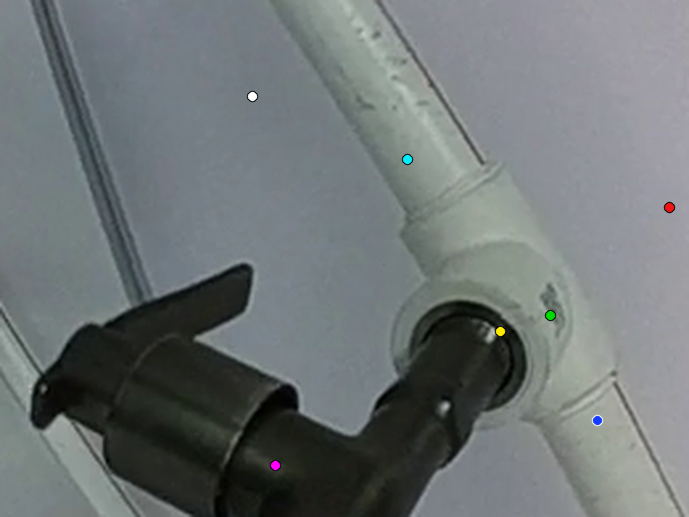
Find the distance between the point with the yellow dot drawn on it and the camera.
About 20.3 centimeters
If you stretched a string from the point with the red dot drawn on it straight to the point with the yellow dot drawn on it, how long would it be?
About 39.9 centimeters
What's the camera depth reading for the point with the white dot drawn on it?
About 72.5 centimeters
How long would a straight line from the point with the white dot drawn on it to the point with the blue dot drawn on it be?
About 54.4 centimeters
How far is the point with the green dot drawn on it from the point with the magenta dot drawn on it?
About 8.6 centimeters
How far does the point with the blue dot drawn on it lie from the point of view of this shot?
About 22.9 centimeters
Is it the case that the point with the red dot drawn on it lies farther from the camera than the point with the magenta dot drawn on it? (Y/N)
Y
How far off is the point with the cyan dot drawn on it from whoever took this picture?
About 22.5 centimeters
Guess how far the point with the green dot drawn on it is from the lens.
About 20.9 centimeters
